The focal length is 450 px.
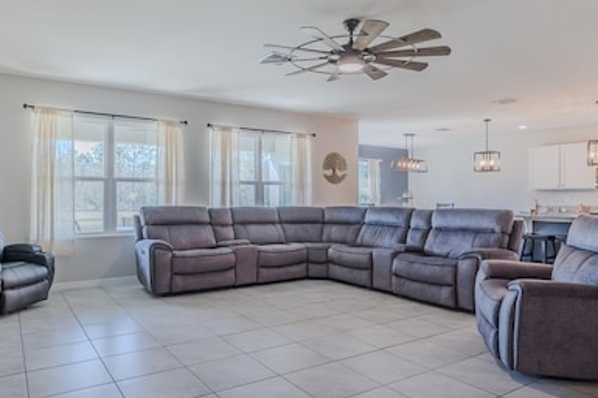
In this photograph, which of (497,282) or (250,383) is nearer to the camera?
(250,383)

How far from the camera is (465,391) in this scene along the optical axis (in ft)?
8.82

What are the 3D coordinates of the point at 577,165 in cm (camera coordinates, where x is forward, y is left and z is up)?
(859, -510, 62)

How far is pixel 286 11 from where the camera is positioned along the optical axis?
10.8 ft

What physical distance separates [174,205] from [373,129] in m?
4.70

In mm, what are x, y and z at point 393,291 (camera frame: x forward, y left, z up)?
(5147, -1052, -1037)

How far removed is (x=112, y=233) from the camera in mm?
5640

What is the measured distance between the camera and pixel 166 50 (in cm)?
414

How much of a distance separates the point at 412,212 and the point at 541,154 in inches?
183

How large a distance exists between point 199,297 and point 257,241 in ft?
4.79

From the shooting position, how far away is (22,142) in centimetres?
499

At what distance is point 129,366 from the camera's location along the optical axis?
2.93 m

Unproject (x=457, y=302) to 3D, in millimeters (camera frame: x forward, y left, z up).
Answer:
(4527, -1542, -1011)

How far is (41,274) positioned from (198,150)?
8.78ft

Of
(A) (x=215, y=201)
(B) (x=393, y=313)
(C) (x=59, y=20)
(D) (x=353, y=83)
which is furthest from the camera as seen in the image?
(A) (x=215, y=201)

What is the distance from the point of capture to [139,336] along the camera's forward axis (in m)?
3.55

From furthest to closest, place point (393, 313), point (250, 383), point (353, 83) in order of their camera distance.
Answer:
point (353, 83), point (393, 313), point (250, 383)

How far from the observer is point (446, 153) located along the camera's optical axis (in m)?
11.2

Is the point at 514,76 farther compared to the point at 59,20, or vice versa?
the point at 514,76

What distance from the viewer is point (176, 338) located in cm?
352

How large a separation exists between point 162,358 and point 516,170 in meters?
8.82

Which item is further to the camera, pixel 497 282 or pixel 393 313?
pixel 393 313

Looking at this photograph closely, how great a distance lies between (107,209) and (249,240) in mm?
1888
